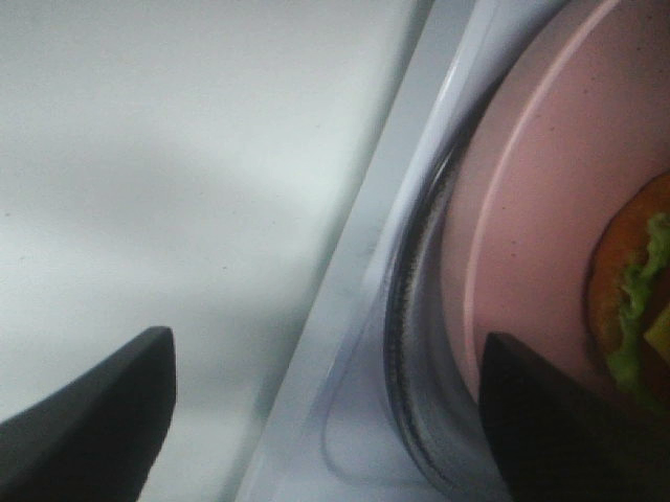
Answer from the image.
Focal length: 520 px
Is the straight-line separation between the burger and the gripper's fingertips more than 6 centimetres?
yes
Ignoring left and right, is the burger up or down from the pink plate located at 571,138 in the picture?
down
To line up with the pink plate located at 571,138, should the gripper head left or head right?
right
